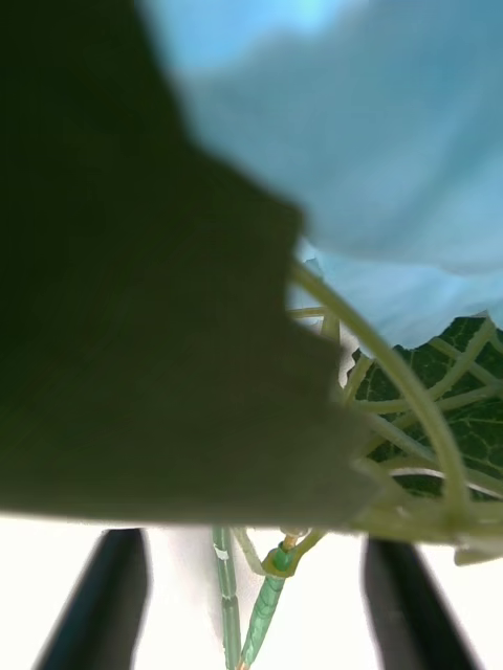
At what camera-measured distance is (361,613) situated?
0.442 ft

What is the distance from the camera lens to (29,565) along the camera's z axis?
5.62 inches

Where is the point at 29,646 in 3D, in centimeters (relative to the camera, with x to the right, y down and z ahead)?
(-8.2, 11.7, 15.4)

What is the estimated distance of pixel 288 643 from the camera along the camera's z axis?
141 millimetres

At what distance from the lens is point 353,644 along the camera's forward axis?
5.45 inches

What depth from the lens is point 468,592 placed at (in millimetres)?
129

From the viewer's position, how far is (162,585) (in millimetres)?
140

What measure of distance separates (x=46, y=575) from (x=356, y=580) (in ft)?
0.349

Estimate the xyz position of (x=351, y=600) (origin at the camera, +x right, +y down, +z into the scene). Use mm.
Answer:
(34, 87, 133)

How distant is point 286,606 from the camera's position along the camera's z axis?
0.449 feet

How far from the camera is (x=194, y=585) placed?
138mm

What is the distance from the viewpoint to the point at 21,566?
0.470 feet

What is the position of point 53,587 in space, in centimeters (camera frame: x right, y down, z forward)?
(-6.8, 8.9, 14.4)
